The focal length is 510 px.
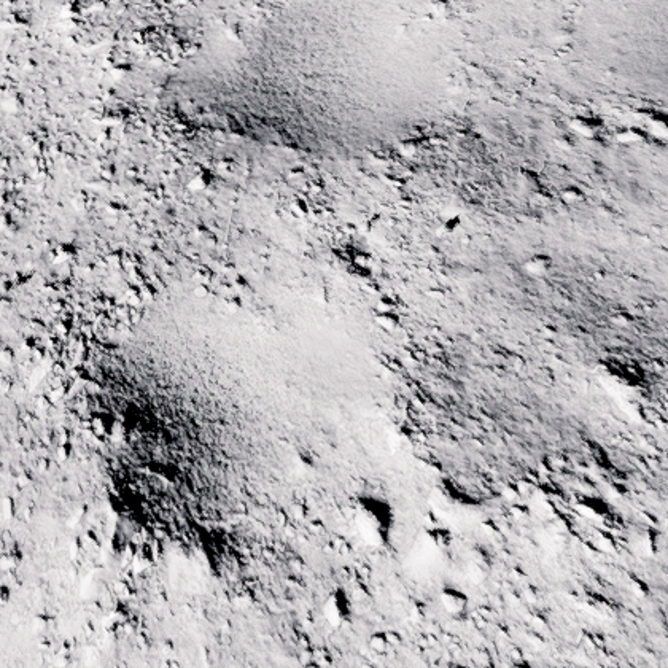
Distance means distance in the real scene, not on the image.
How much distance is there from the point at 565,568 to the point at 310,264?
39.2 inches

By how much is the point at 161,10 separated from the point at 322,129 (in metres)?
1.05

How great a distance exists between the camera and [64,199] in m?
1.81

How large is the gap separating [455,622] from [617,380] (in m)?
0.67

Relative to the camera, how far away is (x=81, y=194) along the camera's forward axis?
1.80m

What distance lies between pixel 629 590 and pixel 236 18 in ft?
7.42

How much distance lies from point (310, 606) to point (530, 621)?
0.48 metres

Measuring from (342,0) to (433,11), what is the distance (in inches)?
14.5

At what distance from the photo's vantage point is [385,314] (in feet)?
4.67

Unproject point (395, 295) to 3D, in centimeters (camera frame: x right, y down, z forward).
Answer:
(17, -12, 144)

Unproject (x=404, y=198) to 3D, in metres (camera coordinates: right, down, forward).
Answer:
(0.22, -0.42, 1.54)

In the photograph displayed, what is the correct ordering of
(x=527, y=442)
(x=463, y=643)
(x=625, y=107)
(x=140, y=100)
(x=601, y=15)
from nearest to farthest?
(x=463, y=643), (x=527, y=442), (x=625, y=107), (x=601, y=15), (x=140, y=100)

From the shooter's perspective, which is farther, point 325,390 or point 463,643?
point 325,390

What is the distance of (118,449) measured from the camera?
1.43m

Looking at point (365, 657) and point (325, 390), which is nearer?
point (365, 657)

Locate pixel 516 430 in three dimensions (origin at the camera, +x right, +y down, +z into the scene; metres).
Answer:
(0.44, 0.23, 1.26)

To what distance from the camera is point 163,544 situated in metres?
1.32

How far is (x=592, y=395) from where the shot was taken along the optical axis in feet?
4.10

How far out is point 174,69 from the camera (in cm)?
194

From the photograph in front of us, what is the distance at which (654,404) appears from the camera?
122cm

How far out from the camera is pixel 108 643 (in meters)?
1.27

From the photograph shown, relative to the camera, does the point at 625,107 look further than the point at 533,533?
Yes

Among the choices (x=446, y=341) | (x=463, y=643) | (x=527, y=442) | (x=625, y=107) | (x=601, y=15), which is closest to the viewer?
(x=463, y=643)
